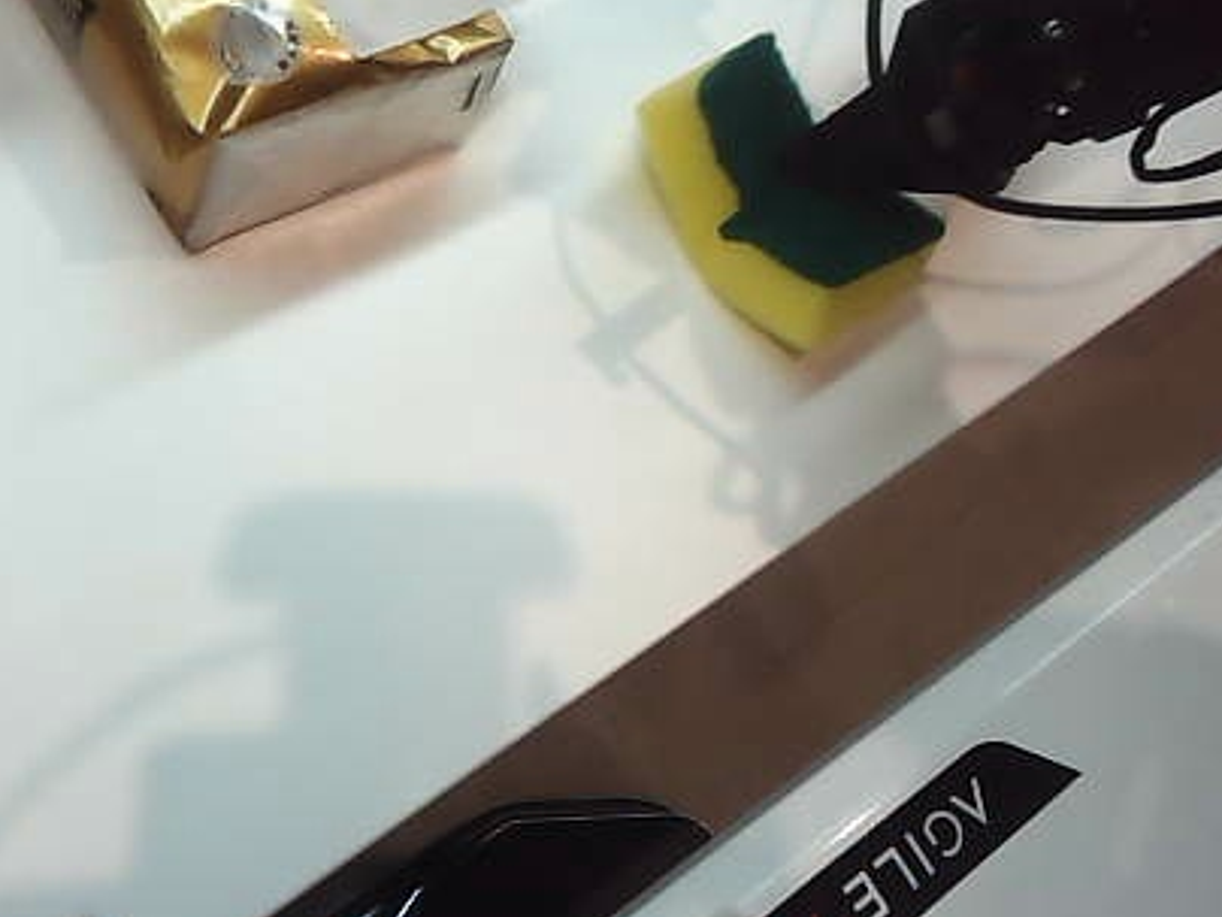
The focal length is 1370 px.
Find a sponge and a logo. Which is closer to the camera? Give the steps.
Sponge: at (806, 261), depth ~ 44.7 cm
Logo: at (845, 915), depth ~ 39.2 cm
Comparison: 39.2 < 44.7
Closer: logo
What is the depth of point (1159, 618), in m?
0.471
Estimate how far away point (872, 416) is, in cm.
45.6
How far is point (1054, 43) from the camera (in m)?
0.375
